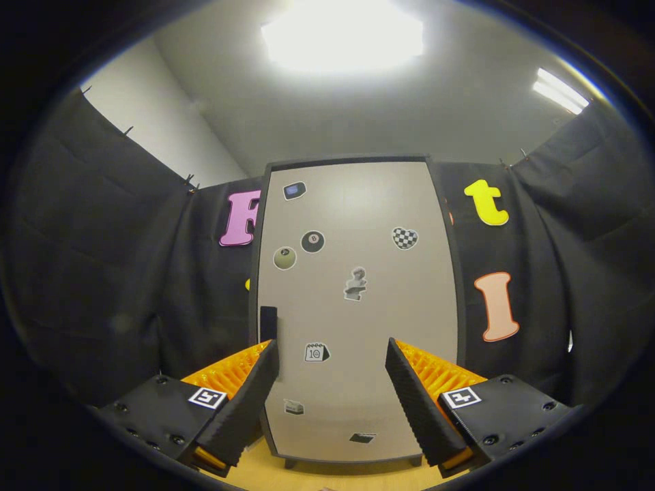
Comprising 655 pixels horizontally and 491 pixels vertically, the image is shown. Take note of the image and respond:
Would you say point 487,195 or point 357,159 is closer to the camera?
point 357,159

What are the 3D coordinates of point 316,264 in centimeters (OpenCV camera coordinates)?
(-2.0, 3.9, 40.2)

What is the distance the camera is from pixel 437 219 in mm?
388

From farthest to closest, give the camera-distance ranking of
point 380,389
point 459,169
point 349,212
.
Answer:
point 459,169 → point 349,212 → point 380,389

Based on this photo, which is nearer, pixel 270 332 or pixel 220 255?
pixel 270 332

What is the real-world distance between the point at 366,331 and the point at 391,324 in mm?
44

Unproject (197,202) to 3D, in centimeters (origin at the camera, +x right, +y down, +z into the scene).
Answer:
(-73.2, -28.1, 108.9)

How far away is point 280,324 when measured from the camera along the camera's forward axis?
0.375m

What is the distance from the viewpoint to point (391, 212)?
0.409 metres

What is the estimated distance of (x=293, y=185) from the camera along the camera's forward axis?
1.538 ft

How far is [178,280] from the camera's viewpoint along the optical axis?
35.60 inches

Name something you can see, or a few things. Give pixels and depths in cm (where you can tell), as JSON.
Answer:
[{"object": "light wooden floor", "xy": [278, 474]}, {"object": "tall shoe cabinet", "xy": [360, 204], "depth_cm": 42.6}, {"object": "dark handle", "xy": [267, 323], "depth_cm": 37.1}]

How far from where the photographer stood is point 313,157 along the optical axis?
0.491 metres

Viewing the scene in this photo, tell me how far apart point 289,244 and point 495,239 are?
2.589 ft

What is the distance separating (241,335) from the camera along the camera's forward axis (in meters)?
0.761

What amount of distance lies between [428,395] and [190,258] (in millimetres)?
1132

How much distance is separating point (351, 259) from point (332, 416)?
1.157 ft

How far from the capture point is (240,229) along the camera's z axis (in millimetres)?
913
